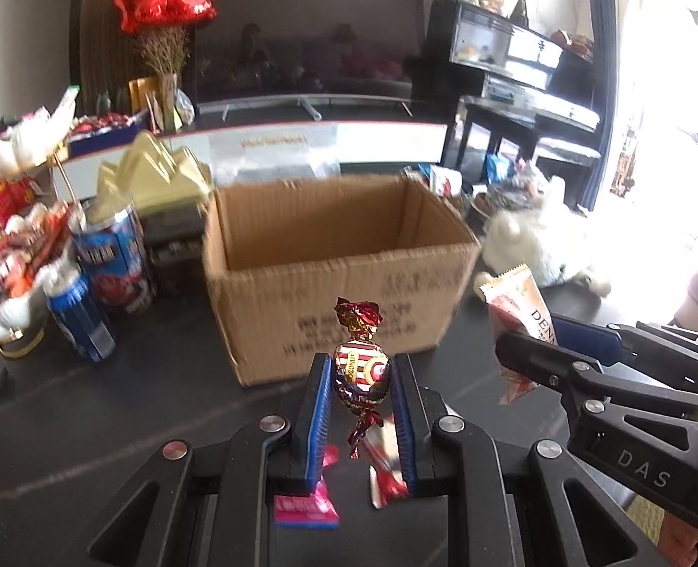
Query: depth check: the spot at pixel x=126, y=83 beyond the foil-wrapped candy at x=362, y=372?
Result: yes
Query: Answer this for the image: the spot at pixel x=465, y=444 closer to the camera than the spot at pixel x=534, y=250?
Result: yes
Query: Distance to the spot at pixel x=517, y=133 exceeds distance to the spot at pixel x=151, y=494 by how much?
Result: about 147.4 centimeters
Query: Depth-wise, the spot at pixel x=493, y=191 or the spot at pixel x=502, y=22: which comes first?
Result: the spot at pixel x=493, y=191
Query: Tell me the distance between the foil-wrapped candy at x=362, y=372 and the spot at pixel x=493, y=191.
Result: about 61.5 centimeters
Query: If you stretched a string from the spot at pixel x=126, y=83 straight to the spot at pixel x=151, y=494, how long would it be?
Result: about 179.6 centimeters
